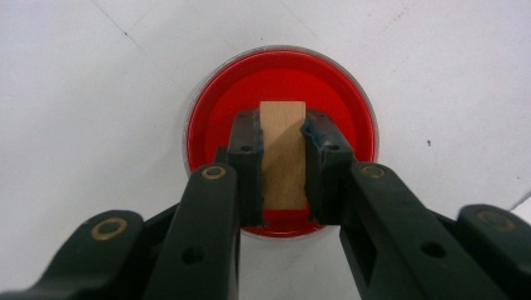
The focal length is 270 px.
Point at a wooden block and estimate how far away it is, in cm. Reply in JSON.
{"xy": [282, 115], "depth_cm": 9.8}
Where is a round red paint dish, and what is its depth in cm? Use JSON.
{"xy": [279, 73], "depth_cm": 11.1}
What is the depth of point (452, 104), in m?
0.122
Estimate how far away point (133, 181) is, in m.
0.126
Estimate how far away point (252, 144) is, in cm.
8.3
